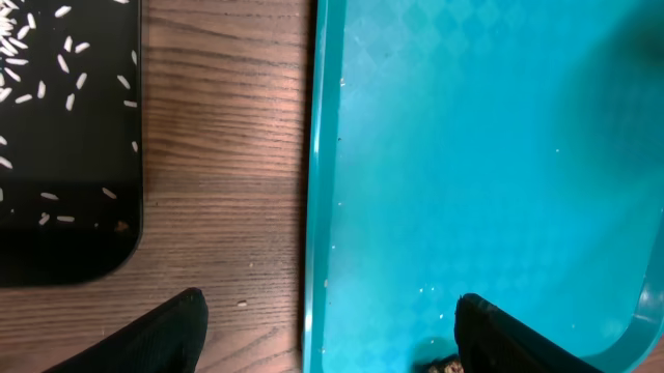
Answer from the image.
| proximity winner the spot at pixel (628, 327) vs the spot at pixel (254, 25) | The spot at pixel (254, 25) |
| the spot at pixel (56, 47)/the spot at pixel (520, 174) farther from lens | The spot at pixel (520, 174) |
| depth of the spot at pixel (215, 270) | 18.2 cm |
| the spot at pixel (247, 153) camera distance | 17.3 cm |
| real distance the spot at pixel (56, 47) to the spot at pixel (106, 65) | 1.9 cm |
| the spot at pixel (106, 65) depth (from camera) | 14.7 cm |
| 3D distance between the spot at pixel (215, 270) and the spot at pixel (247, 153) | 6.6 cm |
